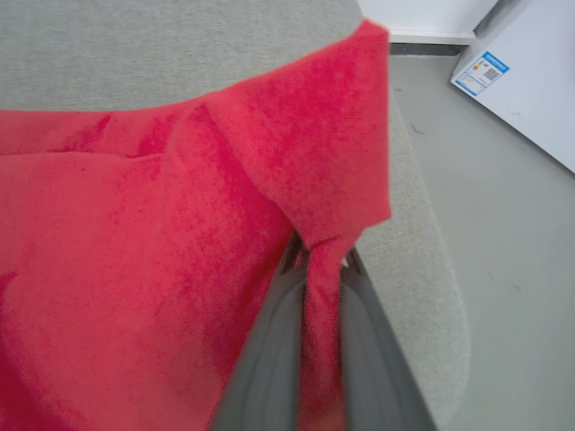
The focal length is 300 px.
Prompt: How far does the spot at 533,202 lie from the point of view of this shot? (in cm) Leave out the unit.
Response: 63.5

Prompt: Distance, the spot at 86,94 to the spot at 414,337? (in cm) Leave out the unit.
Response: 24.9

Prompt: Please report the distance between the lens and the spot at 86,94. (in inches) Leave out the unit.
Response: 6.9

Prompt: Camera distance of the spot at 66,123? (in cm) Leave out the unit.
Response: 16.8

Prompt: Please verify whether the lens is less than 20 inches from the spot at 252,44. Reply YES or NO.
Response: YES.

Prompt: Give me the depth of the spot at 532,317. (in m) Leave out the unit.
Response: 0.547

